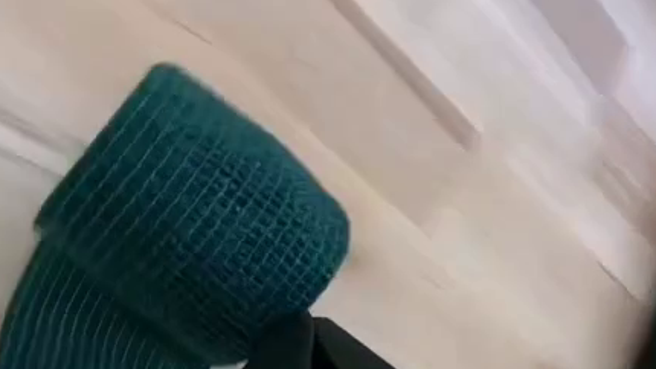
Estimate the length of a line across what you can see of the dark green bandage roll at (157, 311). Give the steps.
Real size: about 5.1 cm
Edge pixels: (38, 217), (224, 364)
Size in the image = sqrt((224 - 38)^2 + (364 - 217)^2) = 237 px
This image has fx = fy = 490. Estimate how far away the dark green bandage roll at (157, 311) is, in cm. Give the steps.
Depth = focal length * real size / size in the image = 490 * 5.1 / 237 = 10.5 cm
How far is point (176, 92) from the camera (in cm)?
10.2
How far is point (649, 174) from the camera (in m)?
0.214
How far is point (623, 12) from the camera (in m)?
0.208
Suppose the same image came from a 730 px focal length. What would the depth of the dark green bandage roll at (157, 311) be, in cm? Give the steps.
Depth = focal length * real size / size in the image = 730 * 5.1 / 237 = 15.7 cm
